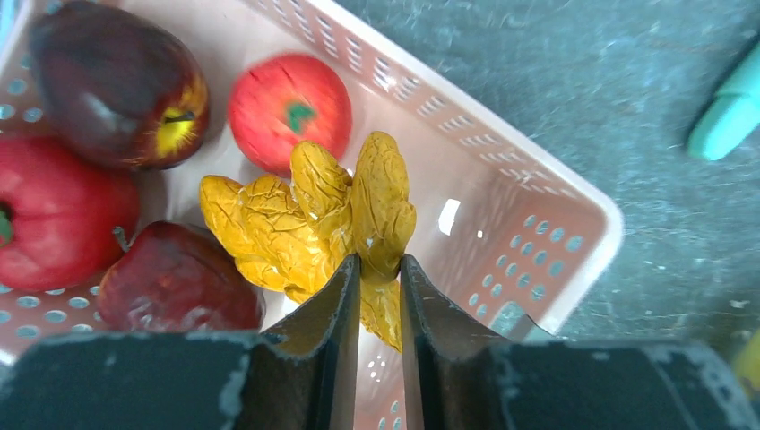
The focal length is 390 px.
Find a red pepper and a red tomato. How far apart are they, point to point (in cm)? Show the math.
Red pepper: at (55, 216), depth: about 17.9 cm
Red tomato: at (289, 99), depth: about 17.7 cm
Difference across the image: about 12.3 cm
Depth difference = 17.9 - 17.7 = 0.2 cm
Distance = sqrt(difference across the image^2 + depth difference^2) = sqrt(12.3^2 + 0.2^2) = 12.3 cm
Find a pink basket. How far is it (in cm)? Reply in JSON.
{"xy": [574, 210], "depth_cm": 19.2}
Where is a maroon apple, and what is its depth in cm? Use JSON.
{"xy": [116, 85], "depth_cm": 16.5}
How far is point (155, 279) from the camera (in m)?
0.18
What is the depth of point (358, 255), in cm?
14.1
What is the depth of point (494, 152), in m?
0.20
